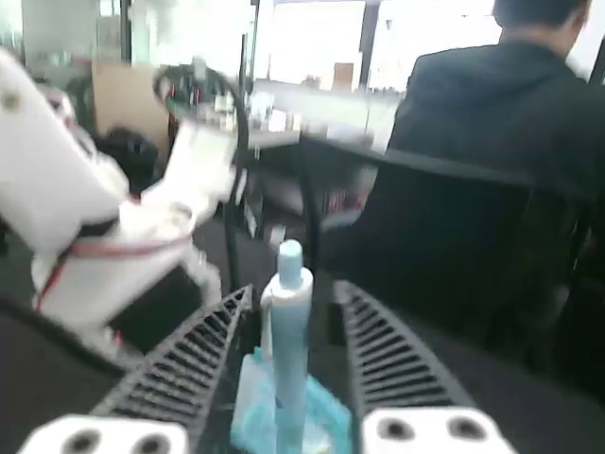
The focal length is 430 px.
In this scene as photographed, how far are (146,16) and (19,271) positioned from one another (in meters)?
2.71

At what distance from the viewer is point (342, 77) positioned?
2715 mm

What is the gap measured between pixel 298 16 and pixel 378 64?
0.68 meters

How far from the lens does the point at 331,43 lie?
9.110 ft

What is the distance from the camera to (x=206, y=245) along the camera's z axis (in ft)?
2.13

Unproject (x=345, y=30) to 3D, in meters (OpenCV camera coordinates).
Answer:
(0.306, -1.198, 2.711)

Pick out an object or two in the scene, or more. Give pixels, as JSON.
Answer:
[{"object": "pouch", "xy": [248, 409]}, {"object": "pen", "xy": [287, 349]}]

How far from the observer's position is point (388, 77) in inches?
102.62

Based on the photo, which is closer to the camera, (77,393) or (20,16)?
(77,393)

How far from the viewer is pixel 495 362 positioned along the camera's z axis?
1.472ft

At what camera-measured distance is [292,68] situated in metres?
2.95

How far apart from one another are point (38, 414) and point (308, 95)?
2639 mm

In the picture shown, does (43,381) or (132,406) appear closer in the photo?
(132,406)

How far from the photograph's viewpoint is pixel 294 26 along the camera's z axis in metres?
2.90

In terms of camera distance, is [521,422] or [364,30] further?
[364,30]

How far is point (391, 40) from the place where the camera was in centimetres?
256.0

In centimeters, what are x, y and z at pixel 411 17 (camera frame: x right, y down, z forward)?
(66.0, -117.2, 248.1)
